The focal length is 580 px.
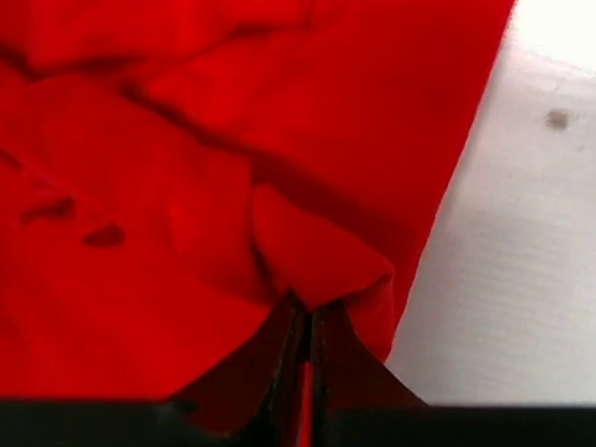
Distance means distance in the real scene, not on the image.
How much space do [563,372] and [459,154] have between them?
85 millimetres

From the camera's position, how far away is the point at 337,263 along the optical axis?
5.99 inches

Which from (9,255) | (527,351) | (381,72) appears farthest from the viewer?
(9,255)

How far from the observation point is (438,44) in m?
0.160

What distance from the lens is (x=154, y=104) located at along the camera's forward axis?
184mm

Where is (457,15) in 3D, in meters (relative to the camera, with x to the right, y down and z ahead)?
(0.044, -0.058, 0.157)

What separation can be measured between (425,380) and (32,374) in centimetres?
14.8

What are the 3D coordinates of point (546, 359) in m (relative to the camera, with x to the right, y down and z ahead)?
(0.085, 0.047, 0.189)

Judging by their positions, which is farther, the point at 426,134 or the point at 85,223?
the point at 85,223

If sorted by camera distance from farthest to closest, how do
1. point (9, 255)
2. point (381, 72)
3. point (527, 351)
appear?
point (9, 255), point (527, 351), point (381, 72)

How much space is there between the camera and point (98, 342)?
212 mm

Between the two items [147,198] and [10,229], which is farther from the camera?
[10,229]

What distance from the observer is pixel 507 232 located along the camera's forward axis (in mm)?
181

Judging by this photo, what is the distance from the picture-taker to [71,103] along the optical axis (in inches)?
7.10

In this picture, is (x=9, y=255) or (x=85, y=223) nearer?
(x=85, y=223)

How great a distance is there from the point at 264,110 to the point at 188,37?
0.032 metres

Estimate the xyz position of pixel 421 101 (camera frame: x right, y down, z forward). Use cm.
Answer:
(3.6, -3.5, 16.5)

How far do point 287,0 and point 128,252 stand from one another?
0.314ft

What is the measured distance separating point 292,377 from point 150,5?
0.132 metres

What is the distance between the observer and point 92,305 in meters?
0.208

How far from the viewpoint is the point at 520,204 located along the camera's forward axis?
177mm

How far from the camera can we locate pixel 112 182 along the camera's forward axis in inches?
7.08

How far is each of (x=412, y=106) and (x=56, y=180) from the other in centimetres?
11.2
